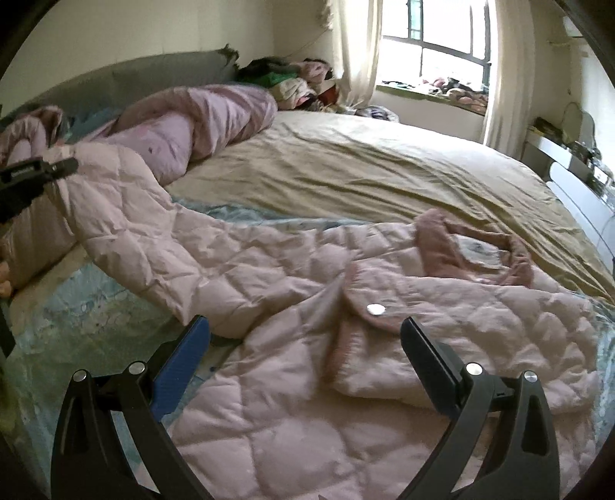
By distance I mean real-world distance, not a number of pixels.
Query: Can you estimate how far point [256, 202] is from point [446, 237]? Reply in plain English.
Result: A straight line from point [446, 237] to point [256, 202] would be 36.7 cm long.
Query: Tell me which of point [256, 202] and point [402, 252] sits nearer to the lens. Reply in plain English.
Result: In the comparison between point [256, 202] and point [402, 252], the closer to the camera is point [402, 252].
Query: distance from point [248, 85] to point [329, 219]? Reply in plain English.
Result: As the crow flies, point [248, 85] to point [329, 219] is 84.0 cm.
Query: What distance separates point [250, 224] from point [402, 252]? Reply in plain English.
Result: Going straight from point [250, 224] to point [402, 252] covers 25.7 cm.
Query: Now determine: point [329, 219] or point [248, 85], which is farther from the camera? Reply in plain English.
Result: When point [329, 219] and point [248, 85] are compared by camera distance, the farther is point [248, 85].
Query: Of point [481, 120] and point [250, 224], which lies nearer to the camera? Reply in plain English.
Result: Of point [481, 120] and point [250, 224], the one in front from the camera's view is point [250, 224].
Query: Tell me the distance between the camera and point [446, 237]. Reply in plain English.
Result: Looking through the camera, point [446, 237] is about 30.8 cm away.
